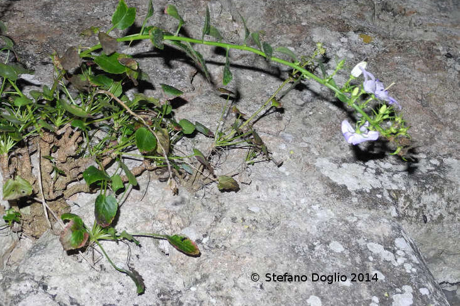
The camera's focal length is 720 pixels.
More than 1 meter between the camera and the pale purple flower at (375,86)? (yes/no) No
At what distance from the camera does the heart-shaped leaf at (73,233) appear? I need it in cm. Roughly 59 centimeters
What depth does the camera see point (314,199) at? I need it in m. Roughly 0.68 meters
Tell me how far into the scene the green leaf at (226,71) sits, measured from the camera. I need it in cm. Roughly 63 centimeters
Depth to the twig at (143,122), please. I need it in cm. Roughly 63 centimeters
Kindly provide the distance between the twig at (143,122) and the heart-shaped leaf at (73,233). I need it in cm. Roughly 11 centimeters
